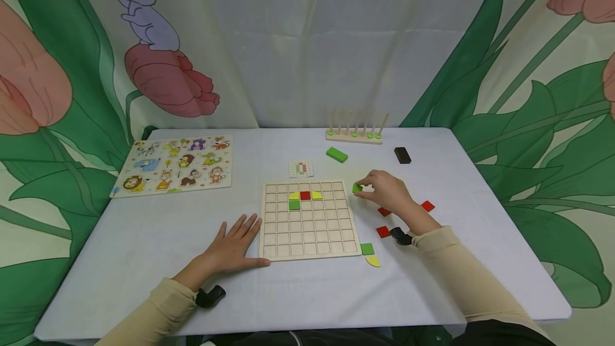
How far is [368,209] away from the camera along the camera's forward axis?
0.57m

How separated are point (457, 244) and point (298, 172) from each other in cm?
40.4

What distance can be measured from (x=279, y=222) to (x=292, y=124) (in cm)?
39.9

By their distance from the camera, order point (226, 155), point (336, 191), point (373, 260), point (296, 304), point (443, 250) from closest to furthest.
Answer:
point (443, 250) → point (296, 304) → point (373, 260) → point (336, 191) → point (226, 155)

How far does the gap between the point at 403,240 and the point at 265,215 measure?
311mm

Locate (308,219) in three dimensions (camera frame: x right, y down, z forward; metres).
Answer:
(0.010, 0.123, 0.540)

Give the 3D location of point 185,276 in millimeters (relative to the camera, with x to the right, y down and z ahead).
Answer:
(-203, 196, 383)

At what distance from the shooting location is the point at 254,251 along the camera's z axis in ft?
1.60

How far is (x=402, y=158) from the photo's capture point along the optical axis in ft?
2.21

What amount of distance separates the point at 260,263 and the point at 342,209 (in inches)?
9.29

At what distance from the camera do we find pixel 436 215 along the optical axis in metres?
0.56

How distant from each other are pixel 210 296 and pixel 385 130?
2.346 feet

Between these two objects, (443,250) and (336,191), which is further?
(336,191)

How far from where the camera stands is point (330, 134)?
2.384 ft

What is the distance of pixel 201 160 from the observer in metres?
0.65

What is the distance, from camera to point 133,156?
2.145ft

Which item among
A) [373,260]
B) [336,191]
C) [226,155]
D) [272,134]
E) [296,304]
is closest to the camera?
[296,304]

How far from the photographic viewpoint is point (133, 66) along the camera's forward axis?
56.1 centimetres

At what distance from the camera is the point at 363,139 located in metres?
0.73

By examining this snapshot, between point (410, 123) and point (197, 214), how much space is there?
2.392ft

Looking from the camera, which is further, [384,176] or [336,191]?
[336,191]

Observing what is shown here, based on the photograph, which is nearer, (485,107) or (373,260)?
(373,260)

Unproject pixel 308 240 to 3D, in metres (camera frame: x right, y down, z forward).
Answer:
(0.008, 0.167, 0.507)
